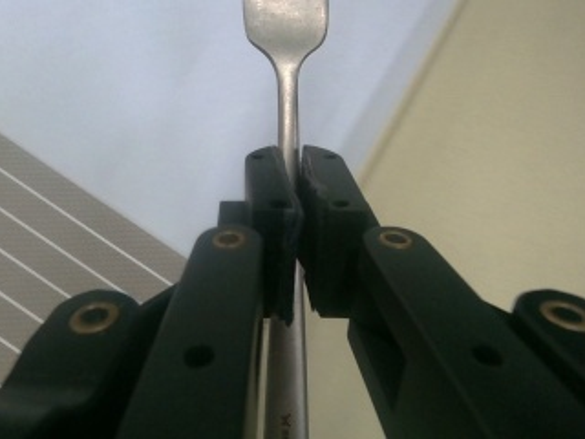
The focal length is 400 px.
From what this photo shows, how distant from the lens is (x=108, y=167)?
165mm

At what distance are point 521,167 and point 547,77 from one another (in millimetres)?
60

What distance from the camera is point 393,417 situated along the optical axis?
0.070m

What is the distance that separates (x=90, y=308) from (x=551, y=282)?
20.4 centimetres

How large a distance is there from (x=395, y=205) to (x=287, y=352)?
109mm

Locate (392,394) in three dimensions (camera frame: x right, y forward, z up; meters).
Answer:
(0.018, 0.073, -0.031)

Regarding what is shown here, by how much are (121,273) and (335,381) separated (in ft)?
0.318

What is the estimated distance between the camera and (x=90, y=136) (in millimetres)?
167

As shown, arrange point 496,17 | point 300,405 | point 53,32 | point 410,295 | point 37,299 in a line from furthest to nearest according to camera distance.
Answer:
point 496,17 → point 53,32 → point 37,299 → point 300,405 → point 410,295

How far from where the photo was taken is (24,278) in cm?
14.7

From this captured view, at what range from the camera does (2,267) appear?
5.75 inches

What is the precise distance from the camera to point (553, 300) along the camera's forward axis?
0.068 metres

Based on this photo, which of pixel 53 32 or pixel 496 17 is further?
pixel 496 17

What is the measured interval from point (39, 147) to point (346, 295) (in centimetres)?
14.7

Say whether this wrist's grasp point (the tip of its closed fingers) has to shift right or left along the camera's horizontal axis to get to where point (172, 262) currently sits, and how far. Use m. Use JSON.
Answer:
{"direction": "left", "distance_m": 0.046}

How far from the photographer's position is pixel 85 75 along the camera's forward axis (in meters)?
0.173

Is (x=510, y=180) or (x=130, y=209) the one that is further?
(x=510, y=180)

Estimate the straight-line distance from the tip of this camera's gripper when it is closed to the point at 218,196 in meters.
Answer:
0.072

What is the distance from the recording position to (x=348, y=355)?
0.166m

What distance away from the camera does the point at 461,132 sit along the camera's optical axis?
0.205m

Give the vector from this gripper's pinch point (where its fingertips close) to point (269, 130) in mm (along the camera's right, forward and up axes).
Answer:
(-8, 79, 37)

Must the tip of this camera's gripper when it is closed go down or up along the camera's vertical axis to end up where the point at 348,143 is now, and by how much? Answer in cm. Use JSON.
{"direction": "up", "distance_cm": 3.2}

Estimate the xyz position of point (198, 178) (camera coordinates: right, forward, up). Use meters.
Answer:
(-0.042, 0.173, 0.018)

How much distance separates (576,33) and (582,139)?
6.9cm

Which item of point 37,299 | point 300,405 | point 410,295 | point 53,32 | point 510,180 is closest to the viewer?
point 410,295

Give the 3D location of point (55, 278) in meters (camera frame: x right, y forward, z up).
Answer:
(-0.094, 0.150, -0.023)

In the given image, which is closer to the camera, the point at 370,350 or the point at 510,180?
the point at 370,350
